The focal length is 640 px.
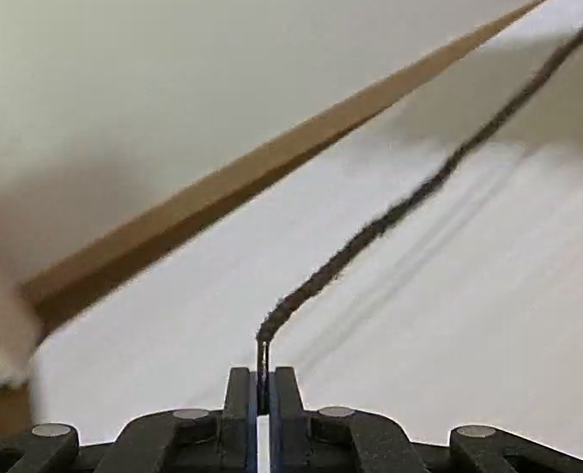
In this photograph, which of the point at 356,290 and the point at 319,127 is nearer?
the point at 356,290

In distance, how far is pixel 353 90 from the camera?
1.689 metres

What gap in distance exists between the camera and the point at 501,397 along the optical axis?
0.796 feet

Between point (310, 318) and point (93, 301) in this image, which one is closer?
point (310, 318)

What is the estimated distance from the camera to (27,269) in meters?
1.699

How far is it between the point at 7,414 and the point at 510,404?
151.5cm

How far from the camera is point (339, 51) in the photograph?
5.293ft

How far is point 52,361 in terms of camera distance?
15.23 inches

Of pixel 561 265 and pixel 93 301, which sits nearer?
pixel 561 265

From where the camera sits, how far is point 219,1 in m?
1.463

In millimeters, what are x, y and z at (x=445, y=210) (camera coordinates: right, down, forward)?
(81, -14, 333)

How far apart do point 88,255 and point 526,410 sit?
1.635 meters

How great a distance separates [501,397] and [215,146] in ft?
4.875

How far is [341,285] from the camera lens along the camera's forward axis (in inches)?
12.91

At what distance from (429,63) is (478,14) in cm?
20.0

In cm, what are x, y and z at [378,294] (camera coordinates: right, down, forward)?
(4.2, 2.8, 31.2)

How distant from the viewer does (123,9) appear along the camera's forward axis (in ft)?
4.644

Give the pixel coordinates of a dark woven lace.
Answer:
(428,186)
